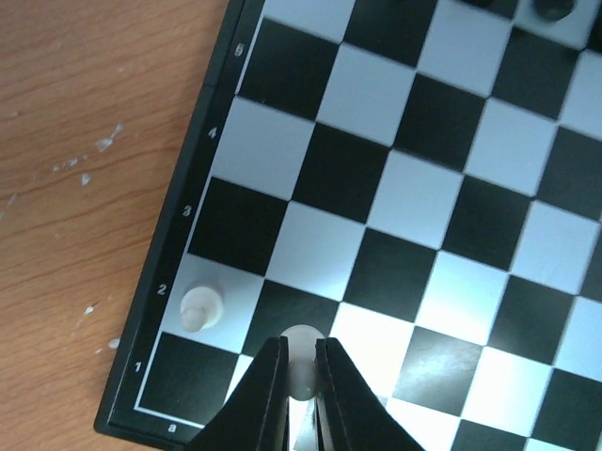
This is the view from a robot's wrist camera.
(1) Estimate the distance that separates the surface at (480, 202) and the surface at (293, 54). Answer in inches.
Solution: 3.7 inches
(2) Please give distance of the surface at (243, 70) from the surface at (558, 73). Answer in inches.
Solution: 5.0 inches
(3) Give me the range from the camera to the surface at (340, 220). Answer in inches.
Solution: 5.7 inches
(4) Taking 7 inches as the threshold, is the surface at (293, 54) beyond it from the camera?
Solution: no
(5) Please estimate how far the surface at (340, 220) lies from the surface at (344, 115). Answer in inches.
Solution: 1.6 inches
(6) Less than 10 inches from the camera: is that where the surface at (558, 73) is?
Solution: yes
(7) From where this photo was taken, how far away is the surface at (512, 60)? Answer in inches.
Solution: 5.8 inches
